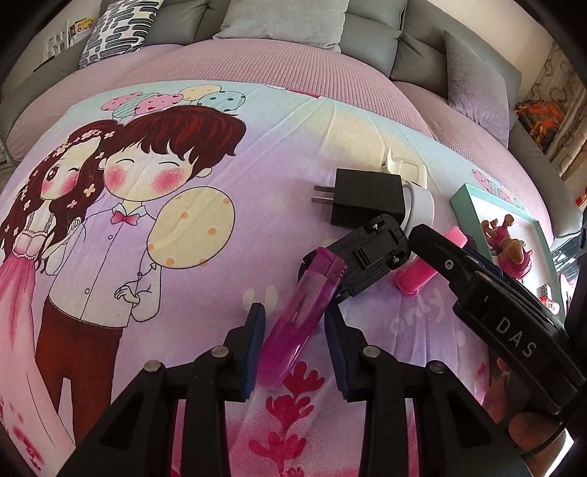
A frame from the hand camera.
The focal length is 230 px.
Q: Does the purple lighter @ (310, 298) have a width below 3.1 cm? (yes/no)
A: Yes.
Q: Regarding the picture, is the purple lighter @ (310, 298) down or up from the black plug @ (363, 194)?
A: down
